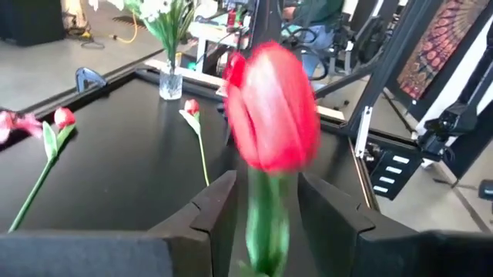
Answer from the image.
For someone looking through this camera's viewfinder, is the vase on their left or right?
left
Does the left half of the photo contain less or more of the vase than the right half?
more
